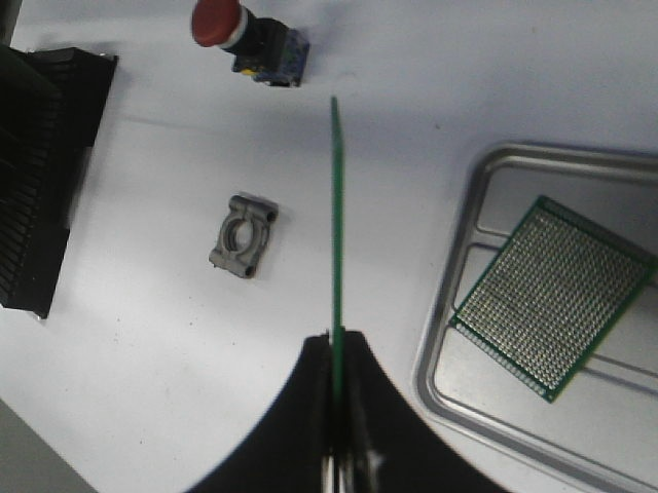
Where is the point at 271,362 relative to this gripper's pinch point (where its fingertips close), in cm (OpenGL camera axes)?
(-4.1, -5.2, -21.7)

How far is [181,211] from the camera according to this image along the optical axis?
0.414m

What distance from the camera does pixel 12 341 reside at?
0.546m

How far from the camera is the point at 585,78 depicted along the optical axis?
0.248 metres

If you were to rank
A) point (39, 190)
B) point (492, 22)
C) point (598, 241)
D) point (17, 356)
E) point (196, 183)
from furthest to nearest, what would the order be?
point (17, 356) → point (39, 190) → point (196, 183) → point (492, 22) → point (598, 241)

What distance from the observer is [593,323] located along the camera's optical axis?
9.01 inches

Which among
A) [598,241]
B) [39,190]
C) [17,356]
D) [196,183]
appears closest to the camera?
[598,241]

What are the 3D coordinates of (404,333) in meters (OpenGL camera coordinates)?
(0.040, -0.055, -0.283)

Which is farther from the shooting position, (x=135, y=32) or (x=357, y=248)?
(x=135, y=32)

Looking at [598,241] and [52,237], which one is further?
[52,237]

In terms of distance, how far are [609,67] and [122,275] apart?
39.6 centimetres

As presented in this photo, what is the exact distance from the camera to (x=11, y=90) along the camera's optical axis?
53.0 centimetres

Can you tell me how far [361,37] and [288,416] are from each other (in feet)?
0.983

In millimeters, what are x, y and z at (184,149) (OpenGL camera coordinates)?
(-124, 73, -424)

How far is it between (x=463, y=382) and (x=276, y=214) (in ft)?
0.545

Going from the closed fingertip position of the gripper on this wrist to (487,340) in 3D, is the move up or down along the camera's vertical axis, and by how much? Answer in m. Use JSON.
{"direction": "down", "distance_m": 0.021}

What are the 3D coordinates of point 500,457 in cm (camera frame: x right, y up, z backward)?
(8.1, -10.7, -24.5)

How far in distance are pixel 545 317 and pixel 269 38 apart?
0.239 meters

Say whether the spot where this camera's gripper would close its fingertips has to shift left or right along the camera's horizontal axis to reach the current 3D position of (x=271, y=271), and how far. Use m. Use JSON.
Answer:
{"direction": "left", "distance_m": 0.043}

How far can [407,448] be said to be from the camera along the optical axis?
71 millimetres

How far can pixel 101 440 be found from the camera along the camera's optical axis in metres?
0.429

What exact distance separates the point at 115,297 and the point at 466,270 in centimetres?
32.2

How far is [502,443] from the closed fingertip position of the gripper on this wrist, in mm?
159

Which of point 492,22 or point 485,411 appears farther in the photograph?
point 492,22

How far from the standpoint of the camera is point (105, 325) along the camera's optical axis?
1.481 ft

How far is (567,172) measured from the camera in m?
0.245
